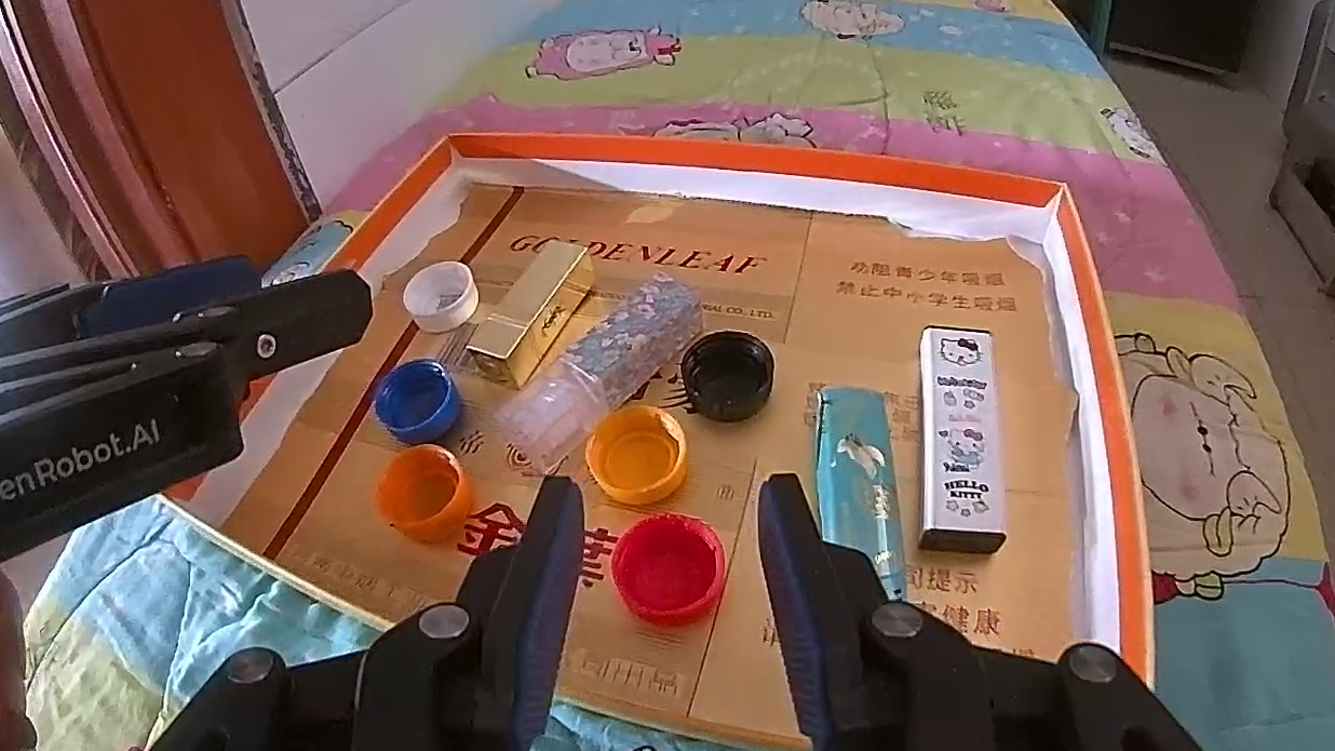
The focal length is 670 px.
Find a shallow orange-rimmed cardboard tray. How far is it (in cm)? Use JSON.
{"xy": [823, 253], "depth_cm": 27.5}
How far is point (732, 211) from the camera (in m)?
0.30
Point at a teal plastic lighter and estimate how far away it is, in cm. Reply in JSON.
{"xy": [853, 443], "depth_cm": 19.0}
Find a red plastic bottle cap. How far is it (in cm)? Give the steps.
Location: (668, 565)
Endpoints: (611, 569), (727, 569)
Size in pixels = 727 − 611 = 116 px
Real size ≈ 3.1 cm
Depth = focal length × real size / size in pixels = 670 × 3.1 / 116 = 17.9 cm
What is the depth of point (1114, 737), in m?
0.05
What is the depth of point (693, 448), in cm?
21.0
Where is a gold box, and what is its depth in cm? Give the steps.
Location: (511, 340)
Endpoints: (508, 294), (561, 331)
Size in pixels = √((561 − 508)² + (331 − 294)²) = 65 px
Real size ≈ 2.4 cm
Depth = focal length × real size / size in pixels = 670 × 2.4 / 65 = 24.7 cm
